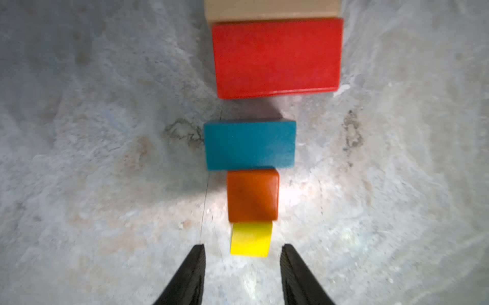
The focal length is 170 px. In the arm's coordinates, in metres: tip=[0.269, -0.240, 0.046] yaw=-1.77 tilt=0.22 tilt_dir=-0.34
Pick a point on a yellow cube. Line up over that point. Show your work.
Yellow cube: at (251, 239)
Where the gripper would land: (240, 237)
Error right in the picture ≈ 0.006 m
Error up in the picture ≈ -0.002 m
Picture right, in the arm's axes = (cos(yaw), sin(yaw)) = (cos(-1.77), sin(-1.77)) = (-0.198, -0.980)
Picture up, in the arm's axes = (-sin(yaw), cos(yaw)) = (0.980, -0.198)
Move = error right × picture right + error up × picture up = 0.006 × (-0.198, -0.980) + (-0.002) × (0.980, -0.198) = (-0.003, -0.005) m
New position = tip + move = (0.269, -0.240) + (-0.003, -0.005) = (0.266, -0.245) m
Distance to move = √((-0.003)² + (-0.005)²) = 0.006 m
Already lined up (within 0.02 m)? 0.006 < 0.02, so yes
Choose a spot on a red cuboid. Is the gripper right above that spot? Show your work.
Red cuboid: at (276, 56)
Where the gripper would land: (240, 237)
Error right in the picture ≈ 0.017 m
Error up in the picture ≈ 0.094 m
Picture right, in the arm's axes = (cos(yaw), sin(yaw)) = (cos(-1.77), sin(-1.77)) = (-0.198, -0.980)
Picture up, in the arm's axes = (-sin(yaw), cos(yaw)) = (0.980, -0.198)
Move = error right × picture right + error up × picture up = 0.017 × (-0.198, -0.980) + 0.094 × (0.980, -0.198) = (0.089, -0.035) m
New position = tip + move = (0.269, -0.240) + (0.089, -0.035) = (0.358, -0.275) m
Distance to move = √(0.089² + (-0.035)²) = 0.096 m
Lined up (within 0.02 m)? 0.096 ≥ 0.02, so no
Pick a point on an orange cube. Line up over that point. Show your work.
Orange cube: at (252, 195)
Where the gripper would land: (240, 237)
Error right in the picture ≈ 0.007 m
Error up in the picture ≈ 0.028 m
Picture right, in the arm's axes = (cos(yaw), sin(yaw)) = (cos(-1.77), sin(-1.77)) = (-0.198, -0.980)
Picture up, in the arm's axes = (-sin(yaw), cos(yaw)) = (0.980, -0.198)
Move = error right × picture right + error up × picture up = 0.007 × (-0.198, -0.980) + 0.028 × (0.980, -0.198) = (0.026, -0.012) m
New position = tip + move = (0.269, -0.240) + (0.026, -0.012) = (0.295, -0.252) m
Distance to move = √(0.026² + (-0.012)²) = 0.029 m
Already lined up (within 0.02 m)? 0.029 ≥ 0.02, so no
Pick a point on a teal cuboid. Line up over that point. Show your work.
Teal cuboid: at (250, 144)
Where the gripper would land: (240, 237)
Error right in the picture ≈ 0.005 m
Error up in the picture ≈ 0.055 m
Picture right, in the arm's axes = (cos(yaw), sin(yaw)) = (cos(-1.77), sin(-1.77)) = (-0.198, -0.980)
Picture up, in the arm's axes = (-sin(yaw), cos(yaw)) = (0.980, -0.198)
Move = error right × picture right + error up × picture up = 0.005 × (-0.198, -0.980) + 0.055 × (0.980, -0.198) = (0.053, -0.016) m
New position = tip + move = (0.269, -0.240) + (0.053, -0.016) = (0.322, -0.256) m
Distance to move = √(0.053² + (-0.016)²) = 0.055 m
Already lined up (within 0.02 m)? 0.055 ≥ 0.02, so no
